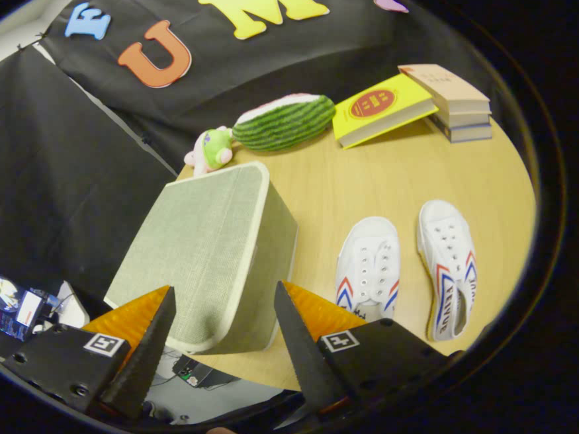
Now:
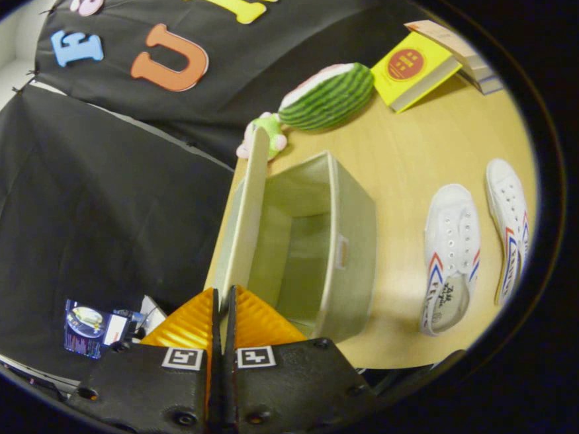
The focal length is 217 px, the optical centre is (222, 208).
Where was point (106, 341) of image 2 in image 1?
[19, 319]
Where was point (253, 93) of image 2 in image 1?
[219, 105]
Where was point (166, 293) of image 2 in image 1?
[85, 282]
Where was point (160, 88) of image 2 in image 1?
[137, 81]
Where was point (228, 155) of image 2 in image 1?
[176, 159]
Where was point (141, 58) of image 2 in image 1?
[133, 48]
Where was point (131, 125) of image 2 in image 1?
[98, 108]
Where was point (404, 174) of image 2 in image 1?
[332, 202]
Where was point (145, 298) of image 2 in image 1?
[64, 283]
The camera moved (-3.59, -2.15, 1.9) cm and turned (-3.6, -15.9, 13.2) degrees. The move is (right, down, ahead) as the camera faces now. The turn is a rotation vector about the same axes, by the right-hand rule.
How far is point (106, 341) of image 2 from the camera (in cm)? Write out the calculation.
In image 1: (19, 319)
Lens distortion: too large to triangulate
Depth by eye: about 70.7 cm
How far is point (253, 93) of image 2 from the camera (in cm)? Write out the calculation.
In image 1: (219, 105)
Lens distortion: too large to triangulate
Depth by eye: about 75.1 cm
